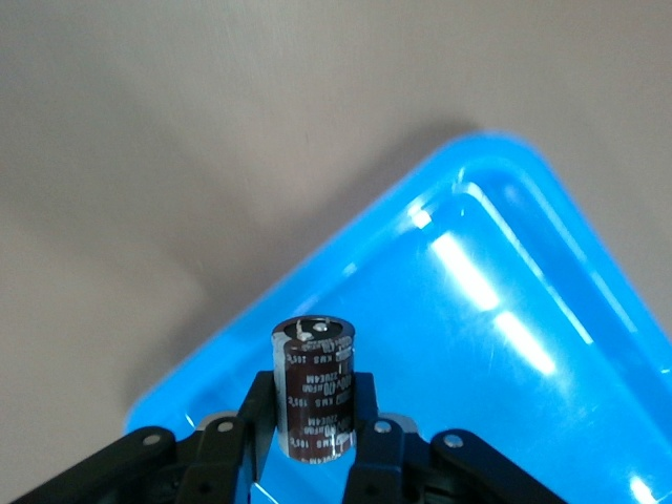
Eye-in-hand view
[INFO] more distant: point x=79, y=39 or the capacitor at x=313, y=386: Point x=79, y=39
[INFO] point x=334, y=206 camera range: 217 millimeters
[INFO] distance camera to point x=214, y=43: 198 millimeters
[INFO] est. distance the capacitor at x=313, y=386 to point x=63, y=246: 172 millimeters
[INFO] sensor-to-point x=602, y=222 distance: 223 millimeters
